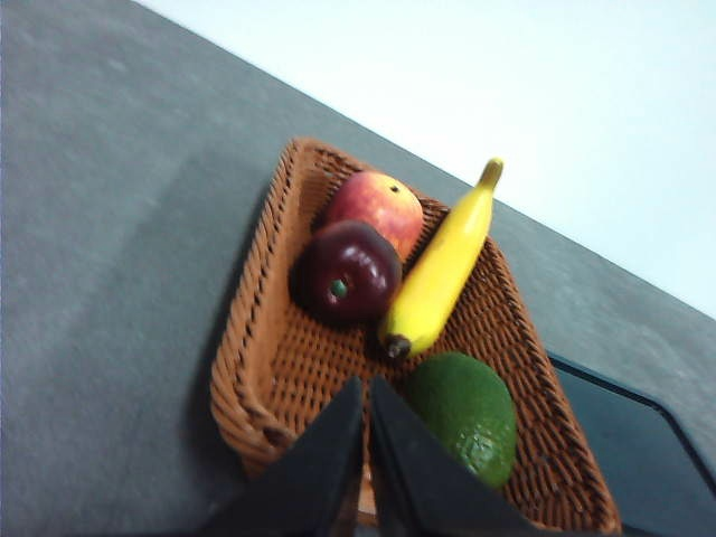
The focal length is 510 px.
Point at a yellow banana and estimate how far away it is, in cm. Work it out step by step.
Pixel: (439, 274)
Opposite edges: (426, 248), (473, 271)
Size in the image = √((473 - 426)² + (271 - 248)²) = 52 px
True size ≈ 3.8 cm
Depth = focal length · true size / size in the image = 510 · 3.8 / 52 = 37.3 cm
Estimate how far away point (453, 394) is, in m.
0.252
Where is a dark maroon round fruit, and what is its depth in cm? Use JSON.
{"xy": [348, 272], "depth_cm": 28.9}
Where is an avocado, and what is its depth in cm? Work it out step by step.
Pixel: (464, 415)
Opposite edges: (425, 359), (515, 460)
Size in the image = √((515 - 425)² + (460 - 359)²) = 135 px
True size ≈ 6.6 cm
Depth = focal length · true size / size in the image = 510 · 6.6 / 135 = 24.9 cm
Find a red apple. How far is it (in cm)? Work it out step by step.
Pixel: (377, 206)
Opposite edges: (336, 192), (422, 229)
Size in the image = √((422 - 336)² + (229 - 192)²) = 94 px
True size ≈ 6.6 cm
Depth = focal length · true size / size in the image = 510 · 6.6 / 94 = 35.8 cm
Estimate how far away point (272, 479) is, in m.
0.079
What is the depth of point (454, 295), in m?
0.348
